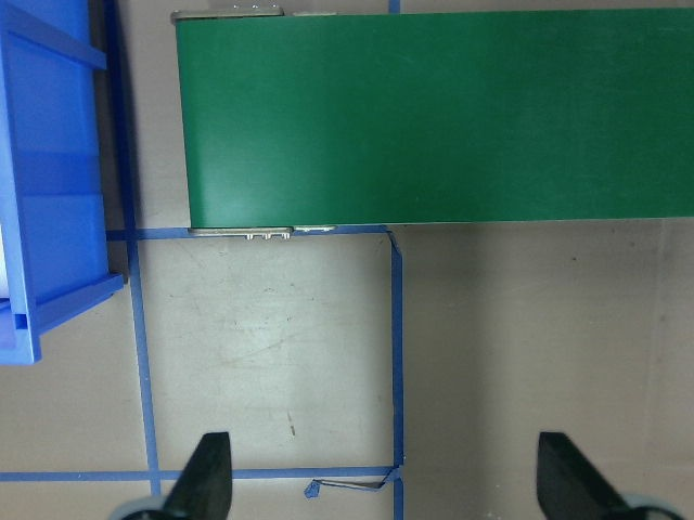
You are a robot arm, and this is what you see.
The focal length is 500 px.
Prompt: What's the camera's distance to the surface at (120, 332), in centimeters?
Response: 47 centimeters

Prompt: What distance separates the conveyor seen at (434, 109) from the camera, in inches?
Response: 15 inches

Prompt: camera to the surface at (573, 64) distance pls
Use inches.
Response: 14 inches

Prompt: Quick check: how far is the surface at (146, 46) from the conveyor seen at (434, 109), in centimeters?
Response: 25 centimeters

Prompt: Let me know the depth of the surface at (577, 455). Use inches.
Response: 5 inches

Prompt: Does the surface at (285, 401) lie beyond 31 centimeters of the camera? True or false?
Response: true

